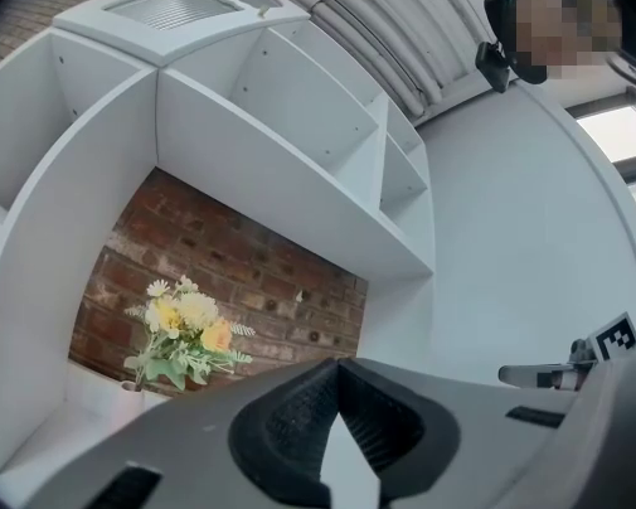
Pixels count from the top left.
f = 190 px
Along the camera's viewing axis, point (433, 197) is 0.949 m out.
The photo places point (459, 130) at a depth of 0.965 m.
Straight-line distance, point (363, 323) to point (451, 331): 0.381 m.
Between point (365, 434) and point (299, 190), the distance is 0.321 m.
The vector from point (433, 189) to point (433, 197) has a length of 0.059 m.
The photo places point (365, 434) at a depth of 0.072 m.
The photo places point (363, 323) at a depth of 0.589 m.
